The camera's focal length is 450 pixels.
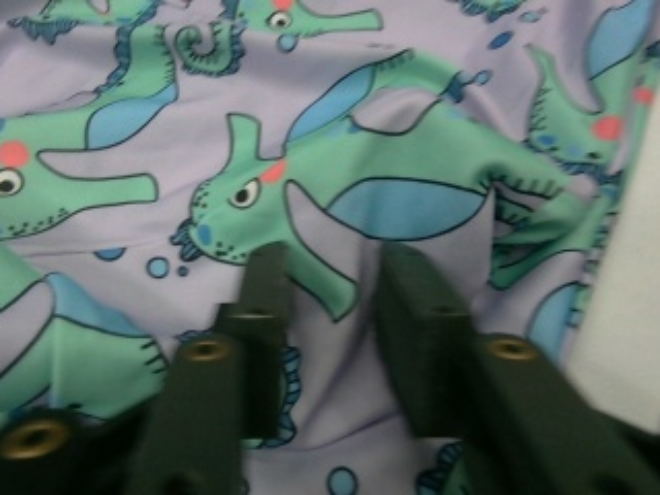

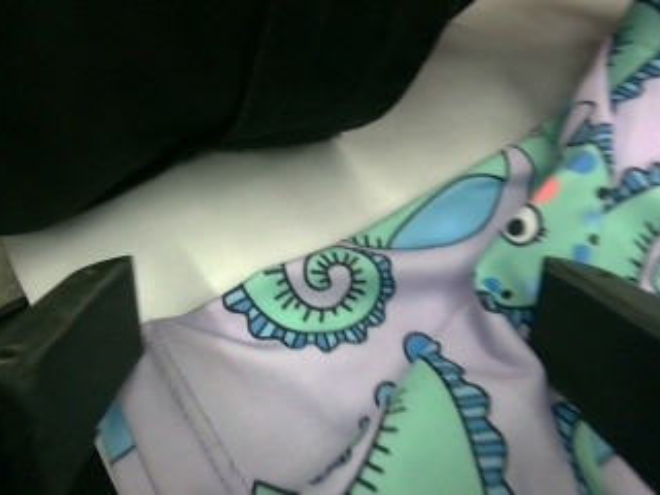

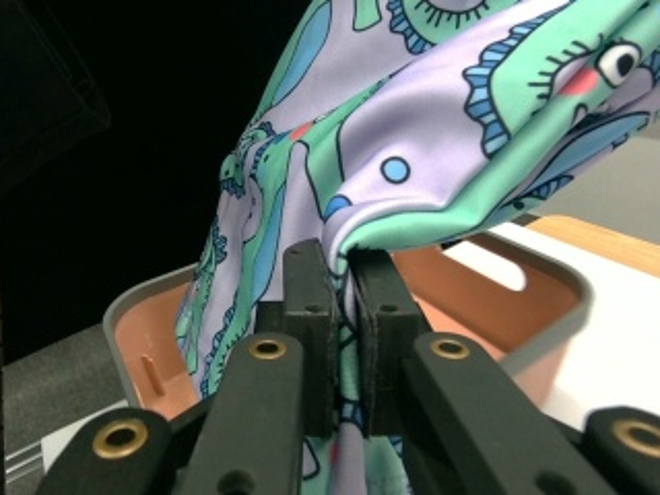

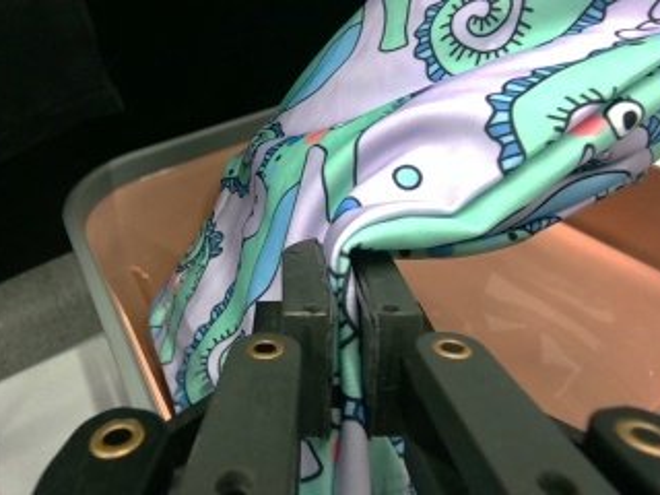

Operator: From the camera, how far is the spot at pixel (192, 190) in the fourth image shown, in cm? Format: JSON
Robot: {"result_cm": 20.9}
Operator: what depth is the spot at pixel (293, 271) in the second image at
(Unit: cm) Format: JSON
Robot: {"result_cm": 10.1}
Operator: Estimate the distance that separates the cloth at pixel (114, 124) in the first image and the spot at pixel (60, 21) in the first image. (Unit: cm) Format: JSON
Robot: {"result_cm": 6.4}
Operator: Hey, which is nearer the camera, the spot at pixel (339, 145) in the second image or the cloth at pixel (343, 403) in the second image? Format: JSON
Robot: {"result": "cloth at pixel (343, 403) in the second image"}
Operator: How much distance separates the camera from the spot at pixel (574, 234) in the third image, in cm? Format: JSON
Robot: {"result_cm": 53.9}
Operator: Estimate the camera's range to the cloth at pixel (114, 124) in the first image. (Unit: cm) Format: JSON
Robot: {"result_cm": 15.4}
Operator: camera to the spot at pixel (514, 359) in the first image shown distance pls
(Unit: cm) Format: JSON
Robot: {"result_cm": 6.8}
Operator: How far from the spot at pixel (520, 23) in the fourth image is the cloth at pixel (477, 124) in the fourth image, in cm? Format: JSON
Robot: {"result_cm": 3.2}
